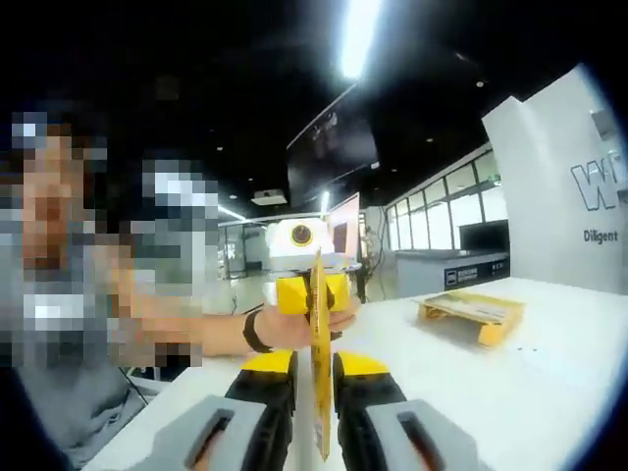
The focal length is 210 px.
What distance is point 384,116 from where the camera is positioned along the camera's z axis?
2.204 meters

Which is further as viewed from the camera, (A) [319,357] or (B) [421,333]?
(B) [421,333]

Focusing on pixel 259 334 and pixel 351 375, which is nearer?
pixel 351 375

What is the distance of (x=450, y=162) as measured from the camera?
315.2cm

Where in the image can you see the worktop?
(530,392)

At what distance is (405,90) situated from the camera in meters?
1.659

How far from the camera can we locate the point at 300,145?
0.880 meters

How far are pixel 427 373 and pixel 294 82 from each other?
2436mm

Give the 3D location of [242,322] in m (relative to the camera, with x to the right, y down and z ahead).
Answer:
(-0.121, 0.112, 0.312)

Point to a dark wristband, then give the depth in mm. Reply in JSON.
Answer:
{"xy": [251, 332], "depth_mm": 291}

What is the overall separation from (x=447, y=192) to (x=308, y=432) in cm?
476.3

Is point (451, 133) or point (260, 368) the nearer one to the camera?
point (260, 368)

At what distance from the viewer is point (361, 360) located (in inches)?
3.67

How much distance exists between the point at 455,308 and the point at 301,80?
2330 millimetres

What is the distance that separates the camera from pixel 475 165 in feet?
8.717

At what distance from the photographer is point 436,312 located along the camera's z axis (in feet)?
1.364

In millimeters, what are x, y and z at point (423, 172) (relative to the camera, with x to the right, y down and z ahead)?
(2281, -1750, 3766)

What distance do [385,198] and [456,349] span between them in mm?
5336

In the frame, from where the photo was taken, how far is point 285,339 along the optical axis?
257 mm

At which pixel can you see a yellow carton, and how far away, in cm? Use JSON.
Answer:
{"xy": [469, 316], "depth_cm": 28.0}
